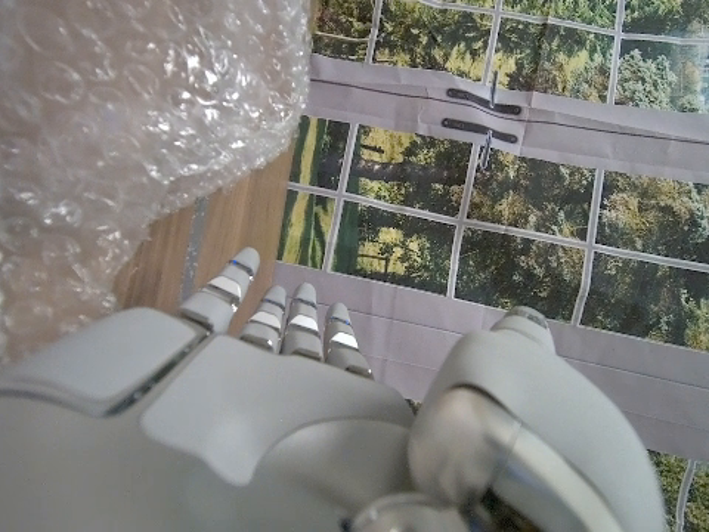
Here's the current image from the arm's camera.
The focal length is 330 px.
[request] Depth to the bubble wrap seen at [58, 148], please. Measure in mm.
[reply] Approx. 101 millimetres.
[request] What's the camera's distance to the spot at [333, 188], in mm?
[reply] Approx. 533 millimetres.
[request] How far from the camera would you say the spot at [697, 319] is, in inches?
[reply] Approx. 18.8 inches.
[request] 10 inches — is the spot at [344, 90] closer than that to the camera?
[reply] Nope.
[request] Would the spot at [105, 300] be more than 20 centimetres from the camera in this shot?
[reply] Nope.
